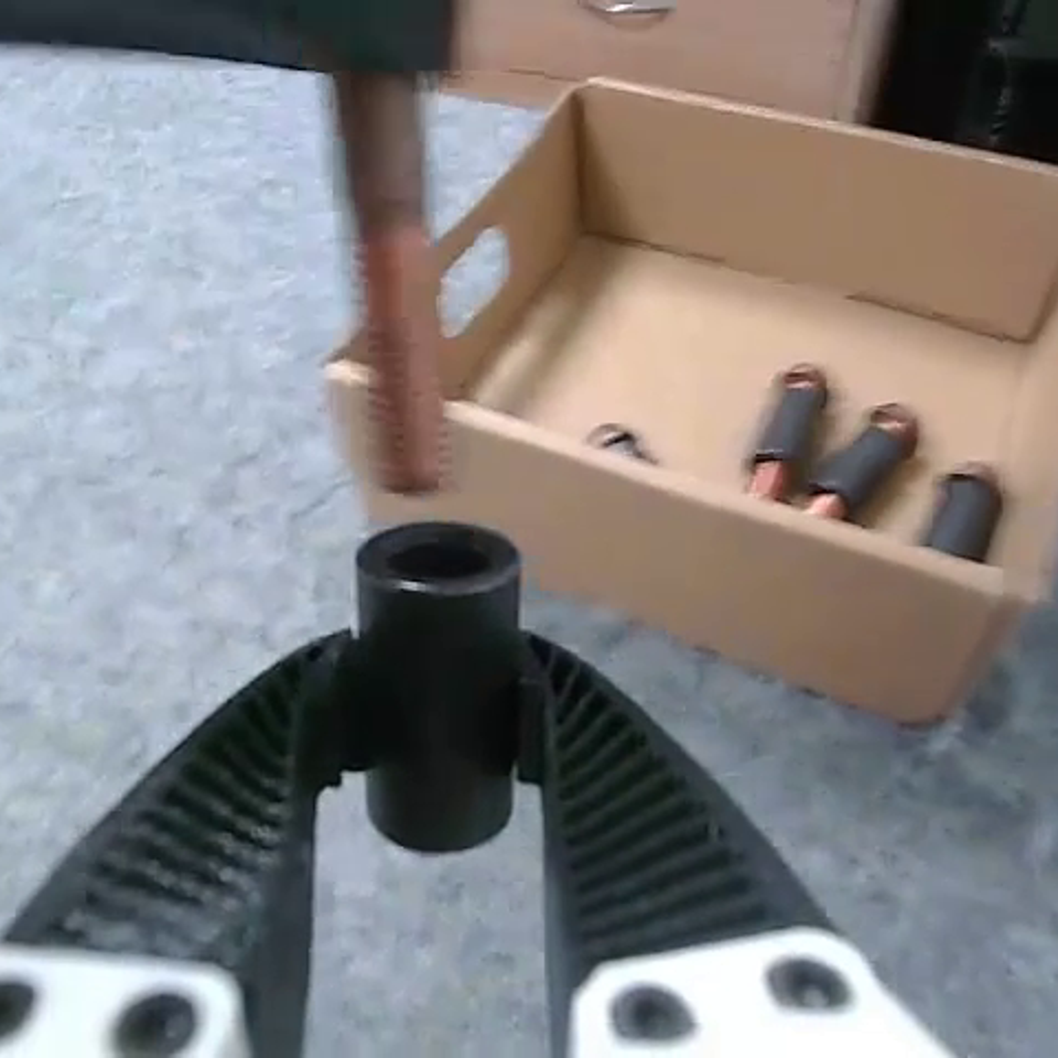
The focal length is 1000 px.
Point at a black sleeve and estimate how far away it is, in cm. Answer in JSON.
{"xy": [439, 739], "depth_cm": 12.5}
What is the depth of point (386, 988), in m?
0.240
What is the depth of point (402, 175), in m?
0.108
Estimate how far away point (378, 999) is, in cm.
23.8
